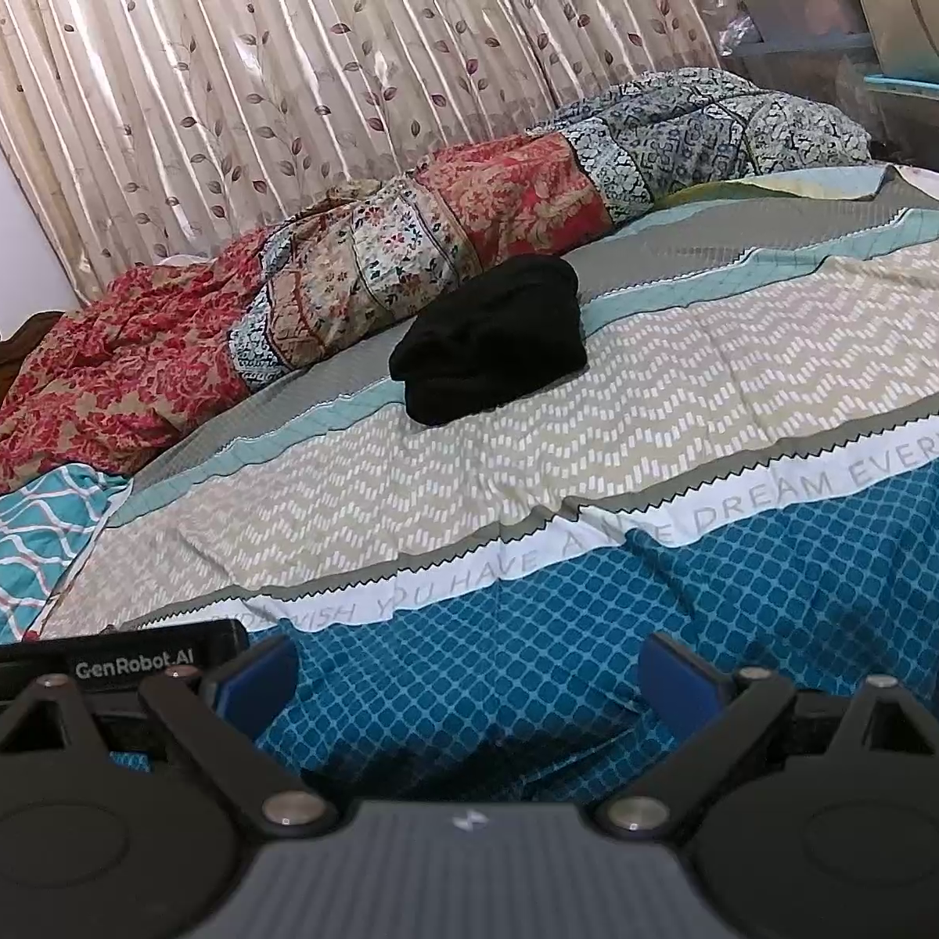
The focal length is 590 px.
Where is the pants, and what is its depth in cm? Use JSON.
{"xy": [491, 344], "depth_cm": 52.7}
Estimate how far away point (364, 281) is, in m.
0.83
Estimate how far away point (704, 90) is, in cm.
78.3
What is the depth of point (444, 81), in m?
1.16
